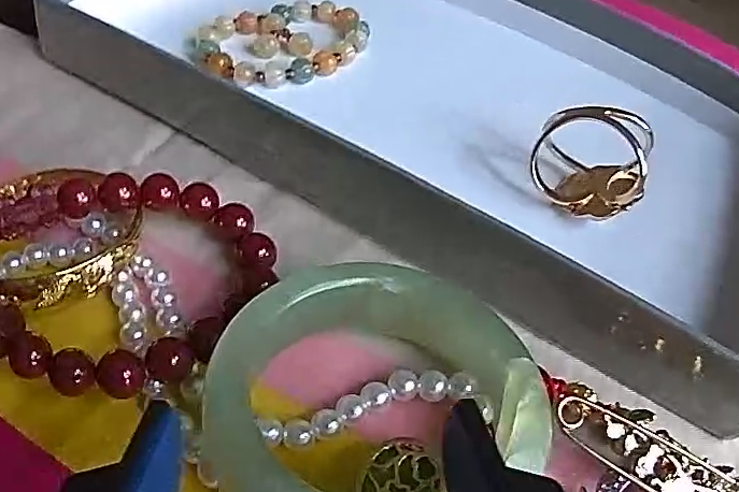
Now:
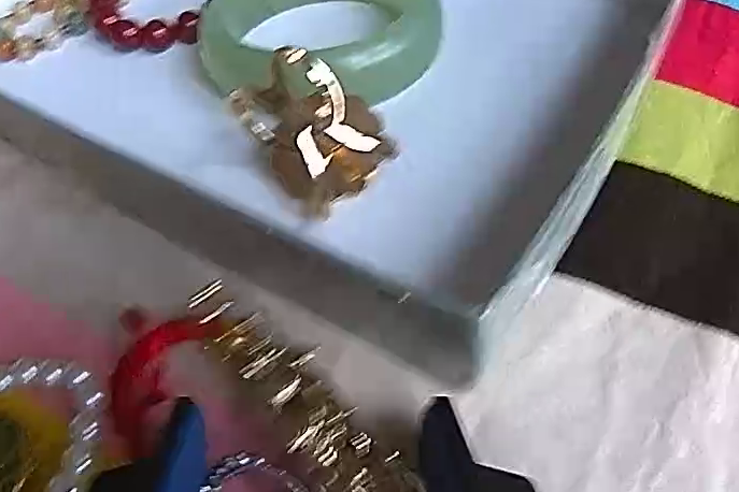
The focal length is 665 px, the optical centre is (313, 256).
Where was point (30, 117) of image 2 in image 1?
[352, 157]
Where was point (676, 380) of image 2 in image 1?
out of view
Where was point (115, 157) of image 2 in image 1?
[486, 222]
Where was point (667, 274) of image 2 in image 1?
out of view
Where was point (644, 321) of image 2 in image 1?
out of view
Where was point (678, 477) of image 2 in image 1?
out of view
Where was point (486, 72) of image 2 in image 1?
[672, 190]
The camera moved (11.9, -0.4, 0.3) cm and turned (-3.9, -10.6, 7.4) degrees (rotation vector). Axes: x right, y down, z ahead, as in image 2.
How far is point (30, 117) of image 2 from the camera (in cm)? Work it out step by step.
Same point in image 1: (352, 157)
Lens distortion: too large to triangulate
Depth ~ 17.2 cm
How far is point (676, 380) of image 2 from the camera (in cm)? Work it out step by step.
Same point in image 1: out of view, so can't triangulate
Depth ~ 12.7 cm
